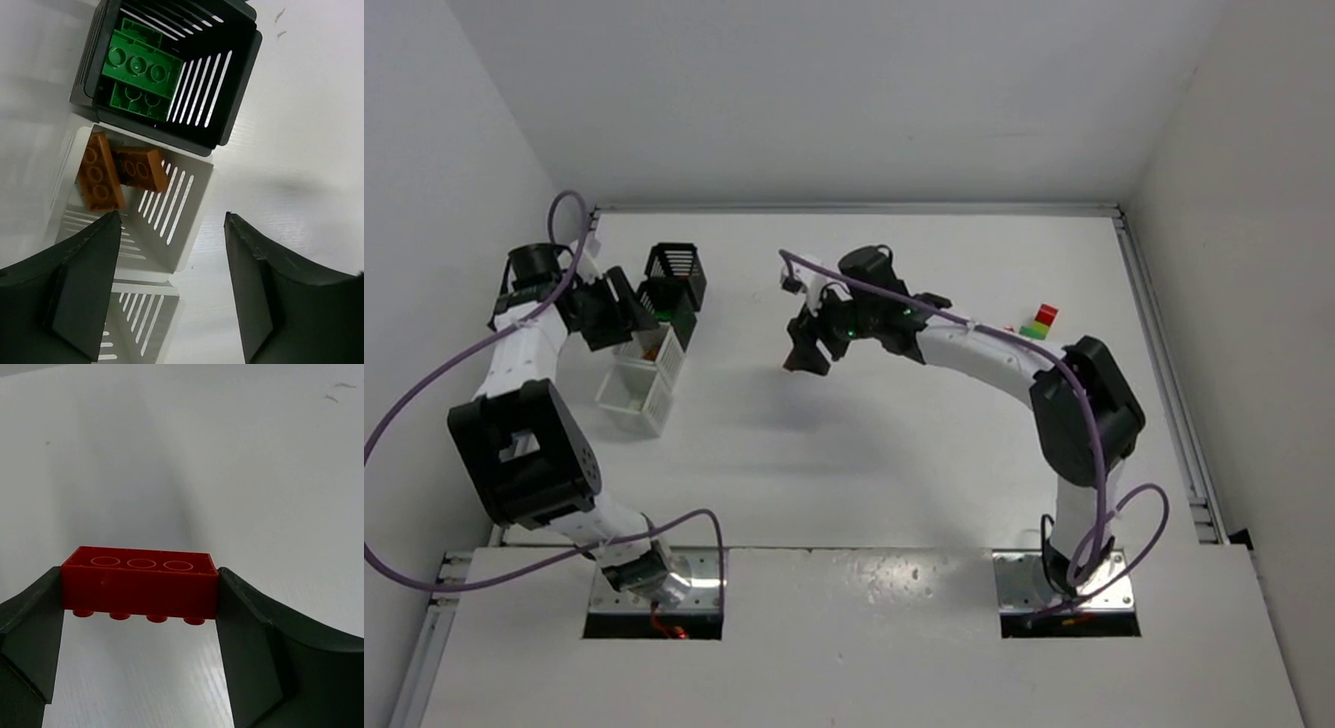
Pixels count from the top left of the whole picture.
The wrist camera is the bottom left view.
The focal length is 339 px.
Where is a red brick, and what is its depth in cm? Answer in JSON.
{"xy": [141, 580], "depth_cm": 13.2}
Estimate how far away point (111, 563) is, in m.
0.149
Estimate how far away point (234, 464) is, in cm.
29.6
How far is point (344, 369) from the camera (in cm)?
29.9
